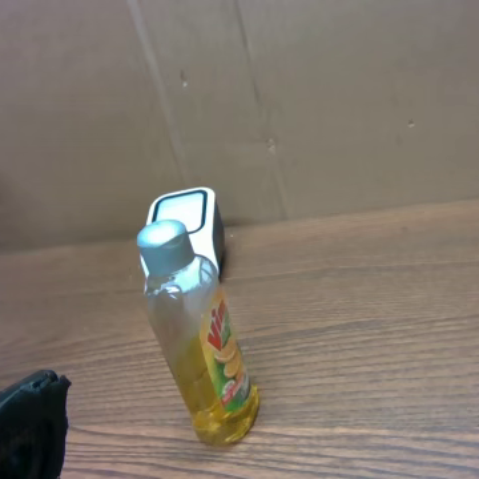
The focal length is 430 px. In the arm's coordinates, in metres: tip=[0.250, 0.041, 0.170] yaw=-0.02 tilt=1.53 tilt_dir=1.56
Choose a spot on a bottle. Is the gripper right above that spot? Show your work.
Bottle: pixel (188, 312)
Spot straight below the gripper: below the picture
Offset right in the picture ~ -0.081 m
Offset up in the picture ~ 0.146 m
Picture right, in the arm's axes = (cos(yaw), sin(yaw)) = (cos(-0.02), sin(-0.02)) = (1.000, -0.020)
Picture up, in the arm's axes = (-sin(yaw), cos(yaw)) = (0.020, 1.000)
Move = offset right * picture right + offset up * picture up = -0.081 * (1.000, -0.020) + 0.146 * (0.020, 1.000) = (-0.078, 0.148) m
New position = tip + move = (0.250, 0.041) + (-0.078, 0.148) = (0.172, 0.189) m
Length of the move = sqrt((-0.078)**2 + 0.148**2) = 0.167 m
Lined up (within 0.02 m)? 0.167 >= 0.02, so no
